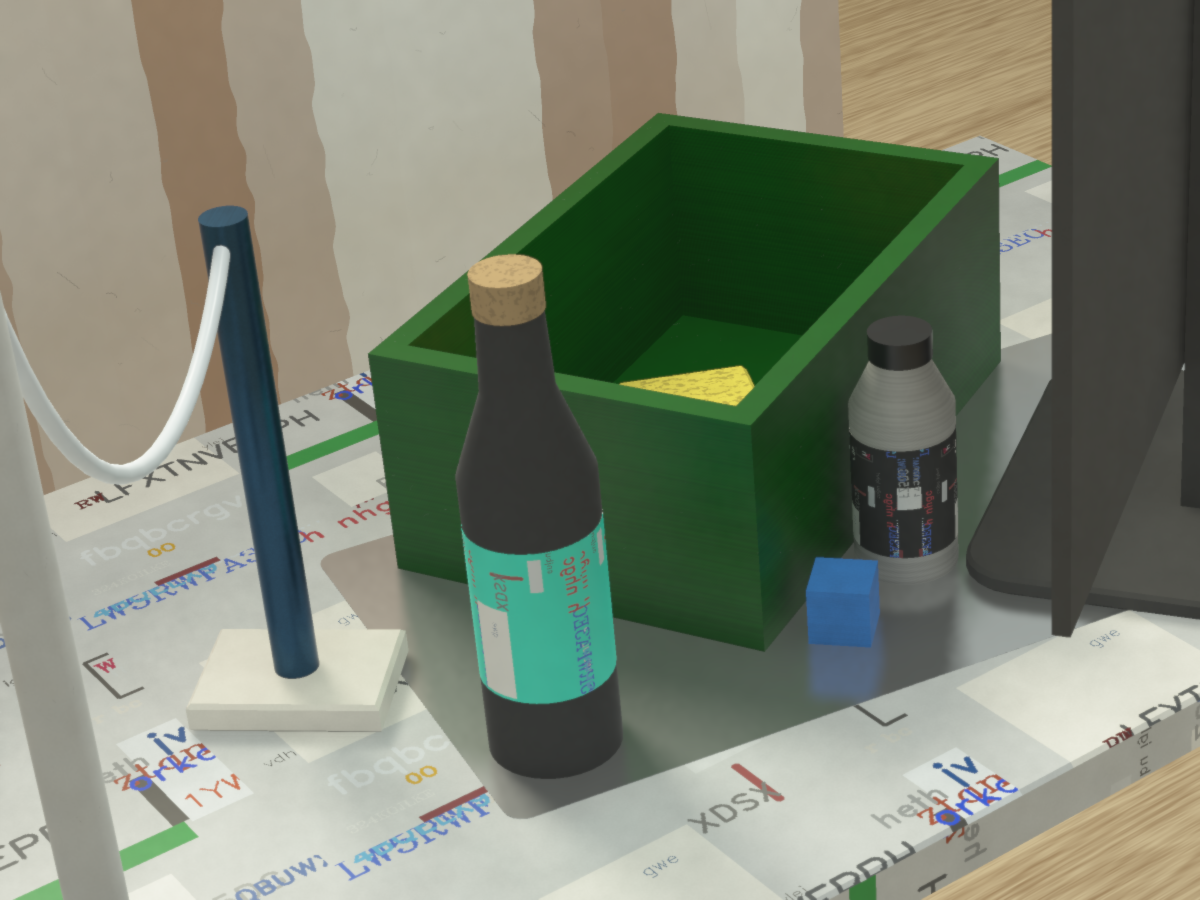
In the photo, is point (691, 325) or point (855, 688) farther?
point (691, 325)

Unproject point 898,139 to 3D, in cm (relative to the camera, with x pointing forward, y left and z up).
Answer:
(382.7, -41.7, 43.4)

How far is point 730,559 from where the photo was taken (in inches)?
48.99

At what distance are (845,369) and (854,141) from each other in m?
0.213

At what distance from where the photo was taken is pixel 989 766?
3.847 ft

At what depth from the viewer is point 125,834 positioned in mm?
1181

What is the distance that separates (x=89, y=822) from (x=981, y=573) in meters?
0.496

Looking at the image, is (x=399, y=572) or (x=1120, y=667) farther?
(x=399, y=572)

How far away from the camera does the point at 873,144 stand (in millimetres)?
1453

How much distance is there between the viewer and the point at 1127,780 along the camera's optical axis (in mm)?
1196

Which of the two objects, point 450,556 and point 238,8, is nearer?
point 450,556

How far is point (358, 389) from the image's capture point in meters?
1.518

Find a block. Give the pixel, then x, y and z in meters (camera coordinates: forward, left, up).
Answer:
(843, 602), at (1.248, -0.111, -0.069)

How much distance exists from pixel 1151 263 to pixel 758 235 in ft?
1.185

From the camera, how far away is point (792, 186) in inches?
58.22

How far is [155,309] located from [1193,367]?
25.22 inches

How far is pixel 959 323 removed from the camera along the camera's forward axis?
141.6 centimetres

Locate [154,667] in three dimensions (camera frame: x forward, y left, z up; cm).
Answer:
(129.2, 21.0, -10.3)
